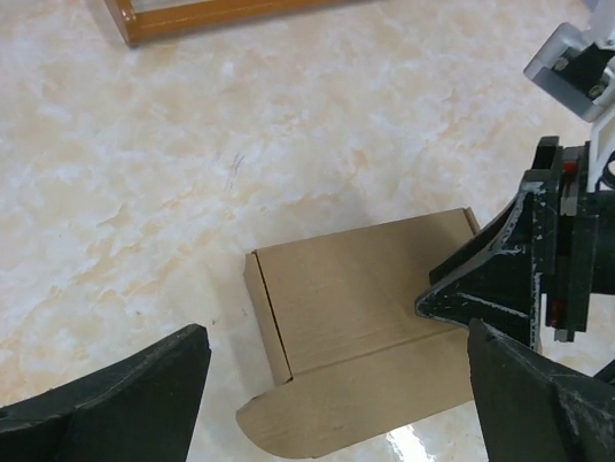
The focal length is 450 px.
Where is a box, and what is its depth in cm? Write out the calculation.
Pixel: (364, 368)
Endpoints: (339, 233), (379, 433)
Apparent size = sqrt((379 - 339)**2 + (433 - 233)**2) = 204 px
Real size ~ 13.9 cm
Distance = focal length * real size / apparent size = 450 * 13.9 / 204 = 30.7 cm
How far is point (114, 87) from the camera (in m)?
0.38
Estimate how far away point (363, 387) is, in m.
0.29
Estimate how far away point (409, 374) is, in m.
0.30
